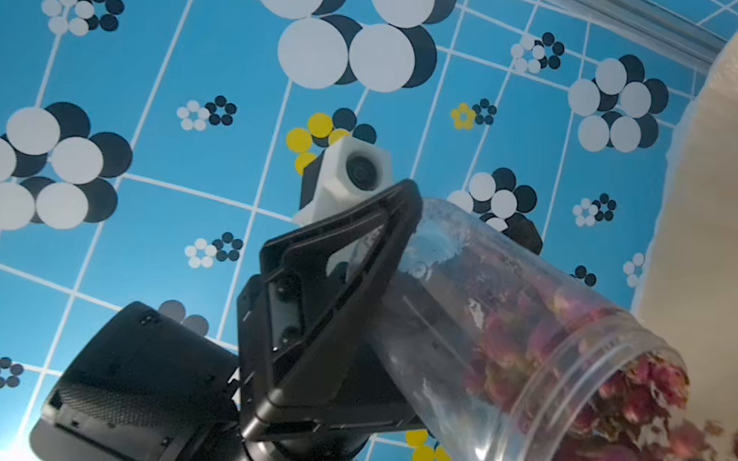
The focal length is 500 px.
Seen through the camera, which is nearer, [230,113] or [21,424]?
[230,113]

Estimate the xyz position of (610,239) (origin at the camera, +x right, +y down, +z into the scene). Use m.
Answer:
(0.330, 0.013, 0.623)

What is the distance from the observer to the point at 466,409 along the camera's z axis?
0.136 m

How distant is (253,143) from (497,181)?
0.978ft

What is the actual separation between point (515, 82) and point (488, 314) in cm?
53.5

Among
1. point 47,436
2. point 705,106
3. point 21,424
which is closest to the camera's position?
point 705,106

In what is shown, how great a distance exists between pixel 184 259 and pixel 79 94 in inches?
7.85

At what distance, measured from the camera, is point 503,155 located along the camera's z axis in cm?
62.3

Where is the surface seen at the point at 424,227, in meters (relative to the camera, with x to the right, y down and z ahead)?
(0.023, -0.001, 0.191)

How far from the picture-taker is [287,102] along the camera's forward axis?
637mm

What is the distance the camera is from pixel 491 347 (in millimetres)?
136

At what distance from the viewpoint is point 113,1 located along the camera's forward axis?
0.637m

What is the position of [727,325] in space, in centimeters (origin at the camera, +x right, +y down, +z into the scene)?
(15.4, 3.9, 18.5)

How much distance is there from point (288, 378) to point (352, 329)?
26 mm

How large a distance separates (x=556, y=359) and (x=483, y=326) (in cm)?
2.7

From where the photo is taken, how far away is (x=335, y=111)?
63.3 centimetres

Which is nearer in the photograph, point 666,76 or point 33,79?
point 666,76

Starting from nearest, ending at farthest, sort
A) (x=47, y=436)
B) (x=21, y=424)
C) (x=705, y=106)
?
(x=705, y=106) < (x=47, y=436) < (x=21, y=424)

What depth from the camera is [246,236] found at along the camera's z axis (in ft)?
2.162

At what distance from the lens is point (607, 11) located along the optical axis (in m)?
0.584

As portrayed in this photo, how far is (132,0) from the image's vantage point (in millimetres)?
636

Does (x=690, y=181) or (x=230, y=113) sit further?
(x=230, y=113)

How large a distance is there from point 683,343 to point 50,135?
2.219 feet
